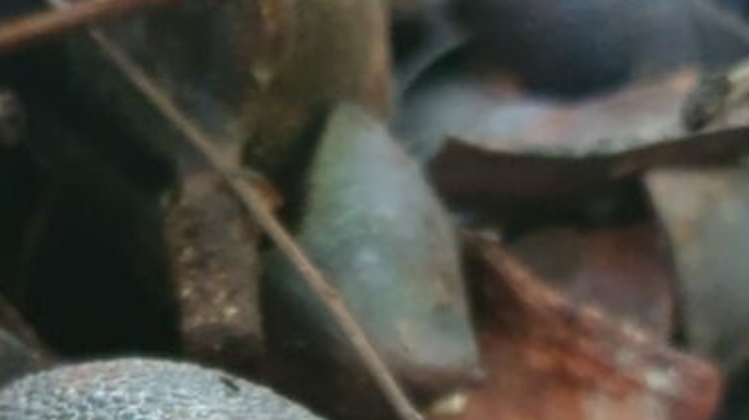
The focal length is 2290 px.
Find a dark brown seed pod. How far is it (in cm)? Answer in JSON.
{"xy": [371, 275], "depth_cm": 17.1}
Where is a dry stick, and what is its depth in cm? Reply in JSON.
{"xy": [365, 359], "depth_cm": 16.4}
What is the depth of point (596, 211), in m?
0.196
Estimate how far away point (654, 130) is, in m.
0.191
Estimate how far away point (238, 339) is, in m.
0.164
